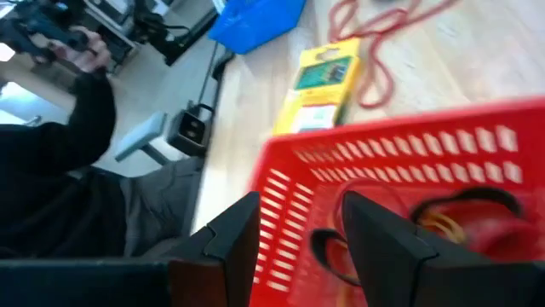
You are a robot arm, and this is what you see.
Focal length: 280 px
distance between the table at (243,109) and the point at (102,112) ... 49 cm
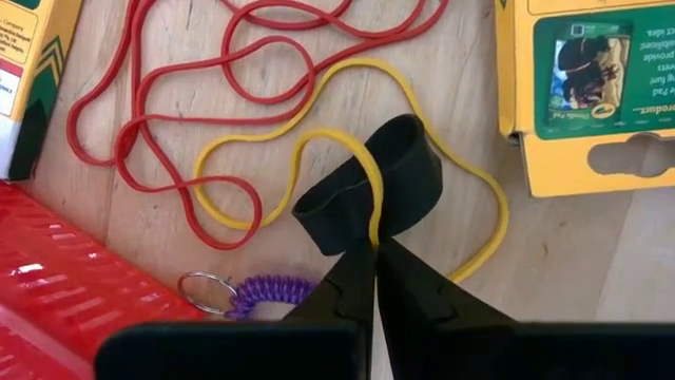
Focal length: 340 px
distance between the point at (52,196) and the red basket at (63,276) ... 5 cm
